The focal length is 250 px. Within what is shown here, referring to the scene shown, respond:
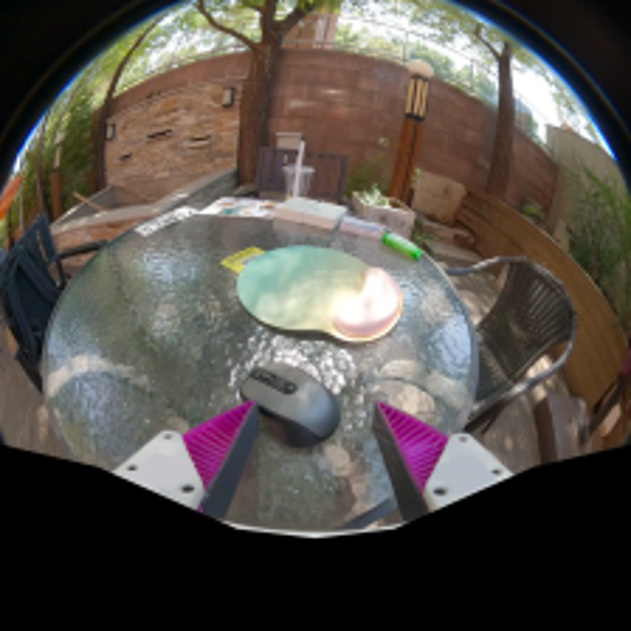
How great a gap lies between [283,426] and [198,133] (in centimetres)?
368.1

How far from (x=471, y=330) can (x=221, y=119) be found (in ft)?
11.614

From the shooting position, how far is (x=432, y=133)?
7.948 ft

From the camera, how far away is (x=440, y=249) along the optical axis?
255.2cm

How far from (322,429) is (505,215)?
317.6 cm

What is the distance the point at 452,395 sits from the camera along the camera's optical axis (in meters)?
0.239

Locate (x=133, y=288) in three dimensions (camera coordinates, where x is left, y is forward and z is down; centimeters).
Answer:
(29.2, 31.3, -4.2)

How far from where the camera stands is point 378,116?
2.434 m

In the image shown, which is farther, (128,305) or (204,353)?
(128,305)

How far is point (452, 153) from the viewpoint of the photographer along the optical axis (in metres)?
2.562

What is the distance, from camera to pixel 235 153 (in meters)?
2.611

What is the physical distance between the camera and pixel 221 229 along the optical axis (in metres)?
0.490

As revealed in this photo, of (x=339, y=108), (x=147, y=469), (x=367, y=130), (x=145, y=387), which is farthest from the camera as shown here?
(x=367, y=130)

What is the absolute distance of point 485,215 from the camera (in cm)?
245.7

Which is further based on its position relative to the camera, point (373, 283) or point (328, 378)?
point (373, 283)

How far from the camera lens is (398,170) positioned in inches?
74.92

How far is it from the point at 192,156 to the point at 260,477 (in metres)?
3.734

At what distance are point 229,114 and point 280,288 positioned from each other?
3341mm

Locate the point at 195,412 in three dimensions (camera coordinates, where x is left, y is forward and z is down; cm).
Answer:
(11.1, 19.5, 9.0)

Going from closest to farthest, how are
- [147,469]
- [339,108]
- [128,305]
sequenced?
[147,469] → [128,305] → [339,108]

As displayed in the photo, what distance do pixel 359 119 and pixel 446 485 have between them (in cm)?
366.3

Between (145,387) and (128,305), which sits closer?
(145,387)

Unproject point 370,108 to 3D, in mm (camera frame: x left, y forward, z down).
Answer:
(-734, 2356, -2779)
